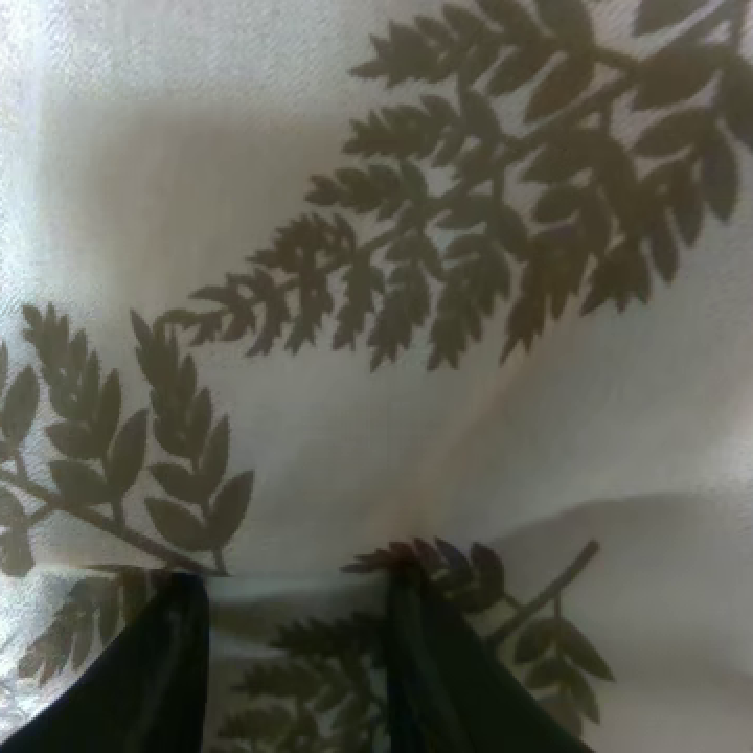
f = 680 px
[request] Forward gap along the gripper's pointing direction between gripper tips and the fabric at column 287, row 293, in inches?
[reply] 0.3 in
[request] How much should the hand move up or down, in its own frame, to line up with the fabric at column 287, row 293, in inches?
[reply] up by 1.8 in
